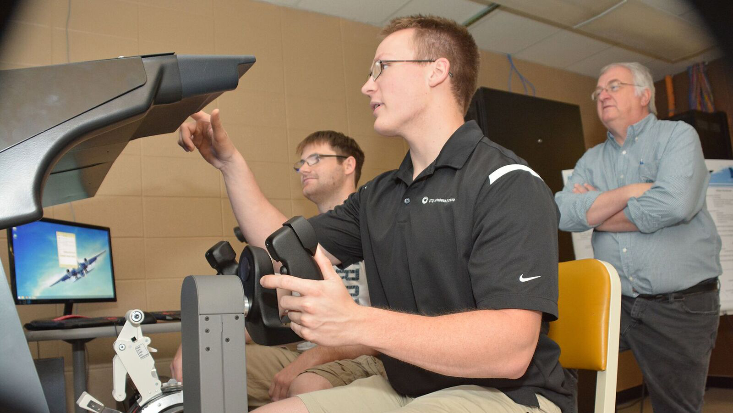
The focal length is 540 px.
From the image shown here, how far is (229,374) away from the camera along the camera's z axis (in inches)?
31.8

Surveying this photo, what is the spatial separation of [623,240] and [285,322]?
187 centimetres

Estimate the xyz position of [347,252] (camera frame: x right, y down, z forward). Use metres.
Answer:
(-0.05, 0.13, 1.52)

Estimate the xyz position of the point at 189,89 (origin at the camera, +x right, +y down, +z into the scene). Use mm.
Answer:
(-253, -167, 768)

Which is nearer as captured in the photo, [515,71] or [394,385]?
[394,385]

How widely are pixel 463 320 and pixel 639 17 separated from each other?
3.82m

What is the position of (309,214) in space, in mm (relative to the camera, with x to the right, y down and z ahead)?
(-385, 55, 3662)

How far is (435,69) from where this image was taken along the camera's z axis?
4.97 ft

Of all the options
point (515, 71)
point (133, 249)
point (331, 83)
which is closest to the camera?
point (133, 249)

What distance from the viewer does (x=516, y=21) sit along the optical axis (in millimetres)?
4211

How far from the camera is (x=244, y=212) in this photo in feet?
4.88

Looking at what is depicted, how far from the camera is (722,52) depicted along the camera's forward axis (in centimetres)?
25

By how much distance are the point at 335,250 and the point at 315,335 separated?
66 cm

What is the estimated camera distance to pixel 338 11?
12.9 ft

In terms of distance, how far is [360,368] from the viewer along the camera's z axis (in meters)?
1.73

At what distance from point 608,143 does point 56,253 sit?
2.59 m

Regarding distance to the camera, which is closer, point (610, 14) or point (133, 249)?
point (133, 249)

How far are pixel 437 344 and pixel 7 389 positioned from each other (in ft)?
2.01

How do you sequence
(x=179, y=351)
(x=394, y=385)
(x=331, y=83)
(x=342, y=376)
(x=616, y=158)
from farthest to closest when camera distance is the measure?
(x=331, y=83)
(x=616, y=158)
(x=179, y=351)
(x=342, y=376)
(x=394, y=385)

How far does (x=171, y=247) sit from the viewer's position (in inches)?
124

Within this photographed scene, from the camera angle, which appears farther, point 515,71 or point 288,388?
point 515,71

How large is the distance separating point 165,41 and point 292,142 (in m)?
1.00

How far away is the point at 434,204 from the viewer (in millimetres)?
1261
